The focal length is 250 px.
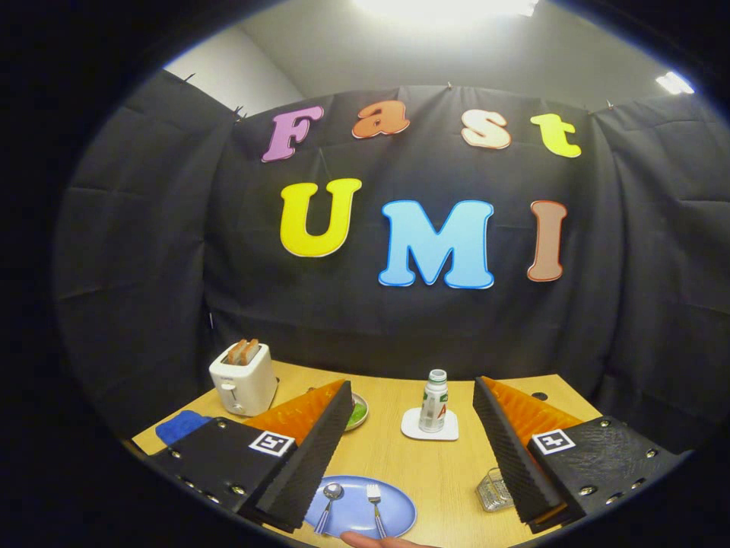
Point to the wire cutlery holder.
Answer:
(493, 490)

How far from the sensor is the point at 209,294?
3.251 feet

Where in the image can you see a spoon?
(332, 494)

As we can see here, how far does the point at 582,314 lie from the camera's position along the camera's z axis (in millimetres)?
570

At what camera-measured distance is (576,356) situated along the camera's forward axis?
0.574 metres

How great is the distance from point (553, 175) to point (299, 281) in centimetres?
96.9

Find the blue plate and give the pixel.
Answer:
(395, 506)

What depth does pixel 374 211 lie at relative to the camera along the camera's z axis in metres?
0.768

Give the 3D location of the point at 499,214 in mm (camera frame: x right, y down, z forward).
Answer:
(399, -217, 661)

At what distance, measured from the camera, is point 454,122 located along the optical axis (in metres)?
0.689

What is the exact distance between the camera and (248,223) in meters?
0.907

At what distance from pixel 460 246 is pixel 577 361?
2.076 ft

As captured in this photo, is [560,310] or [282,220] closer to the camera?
[560,310]

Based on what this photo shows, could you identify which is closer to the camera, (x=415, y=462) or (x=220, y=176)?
(x=415, y=462)

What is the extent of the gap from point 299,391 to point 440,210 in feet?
2.559

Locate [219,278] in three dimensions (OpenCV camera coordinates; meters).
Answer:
(-0.648, 0.013, 0.964)

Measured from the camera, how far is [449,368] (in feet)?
2.398

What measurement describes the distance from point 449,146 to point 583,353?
3.088ft

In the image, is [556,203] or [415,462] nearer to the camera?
[415,462]

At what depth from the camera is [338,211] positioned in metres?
0.797
